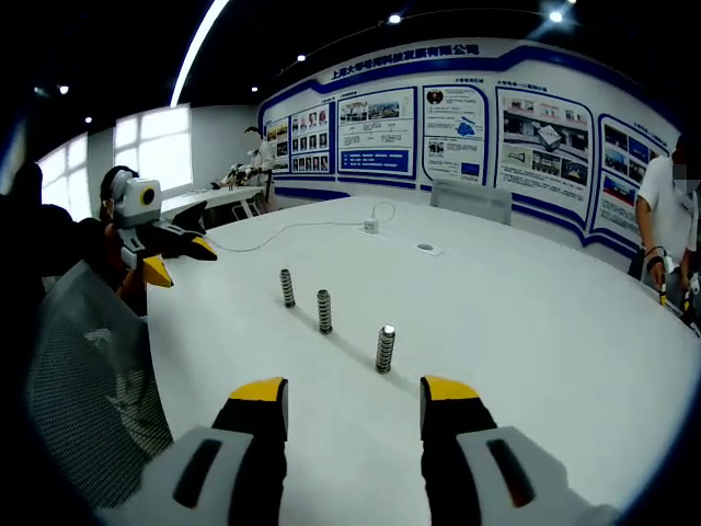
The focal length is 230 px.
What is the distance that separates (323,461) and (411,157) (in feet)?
8.346

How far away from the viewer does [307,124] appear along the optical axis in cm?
301.9

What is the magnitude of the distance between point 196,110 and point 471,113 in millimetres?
4674

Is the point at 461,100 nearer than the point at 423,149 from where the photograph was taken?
Yes

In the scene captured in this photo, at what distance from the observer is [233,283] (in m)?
0.391

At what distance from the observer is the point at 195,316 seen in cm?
29.7

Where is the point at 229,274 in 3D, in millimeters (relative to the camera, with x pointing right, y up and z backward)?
(-255, -6, -423)

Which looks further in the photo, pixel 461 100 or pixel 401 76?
pixel 401 76

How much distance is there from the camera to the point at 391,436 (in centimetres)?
15.9

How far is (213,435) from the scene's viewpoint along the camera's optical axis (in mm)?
51

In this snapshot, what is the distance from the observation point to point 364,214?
2.880 feet

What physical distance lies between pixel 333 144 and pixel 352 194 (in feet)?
2.573

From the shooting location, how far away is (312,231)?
672mm

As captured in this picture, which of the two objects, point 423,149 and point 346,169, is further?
point 346,169

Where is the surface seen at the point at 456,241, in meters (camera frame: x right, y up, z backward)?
(0.290, 0.085, -0.612)

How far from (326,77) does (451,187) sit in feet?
9.497

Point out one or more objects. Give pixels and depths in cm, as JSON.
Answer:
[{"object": "pin", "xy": [386, 330], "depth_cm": 20.6}]

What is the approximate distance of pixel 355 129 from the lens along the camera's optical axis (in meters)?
2.507
